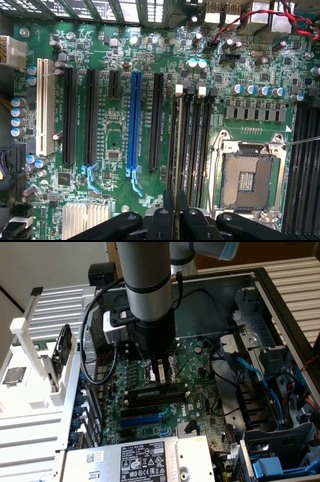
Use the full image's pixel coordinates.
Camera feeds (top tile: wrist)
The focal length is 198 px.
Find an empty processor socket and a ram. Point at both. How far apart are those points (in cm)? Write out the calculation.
Empty processor socket: at (247, 182), depth ≈ 20.2 cm
Ram: at (174, 170), depth ≈ 19.8 cm
Difference in the image plane ≈ 7.7 cm
Depth difference = 20.2 − 19.8 = 0.4 cm
Distance = √(difference in the image plane² + depth difference²) = √(7.7² + 0.4²) = 7.7 cm
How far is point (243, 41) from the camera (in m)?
0.191
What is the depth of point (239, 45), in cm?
17.9
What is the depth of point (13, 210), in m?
0.192
